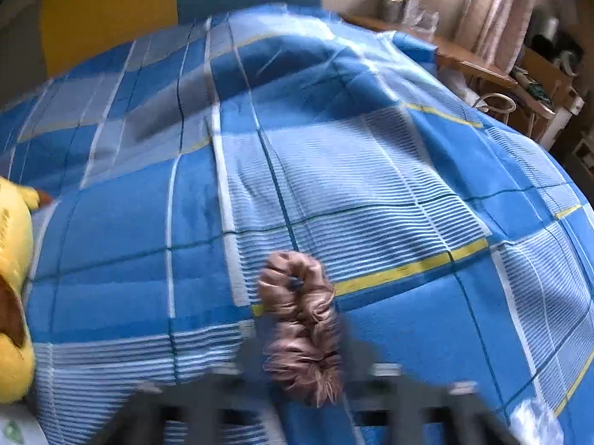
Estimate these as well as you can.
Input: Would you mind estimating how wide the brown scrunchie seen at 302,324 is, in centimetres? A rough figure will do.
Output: 3 centimetres
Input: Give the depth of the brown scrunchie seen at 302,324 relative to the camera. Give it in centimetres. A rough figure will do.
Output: 11 centimetres
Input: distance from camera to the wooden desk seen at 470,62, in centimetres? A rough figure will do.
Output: 48 centimetres
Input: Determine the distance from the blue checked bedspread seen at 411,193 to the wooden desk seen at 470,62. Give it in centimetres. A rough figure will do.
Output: 72 centimetres
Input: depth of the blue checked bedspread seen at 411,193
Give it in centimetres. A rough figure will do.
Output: 18 centimetres
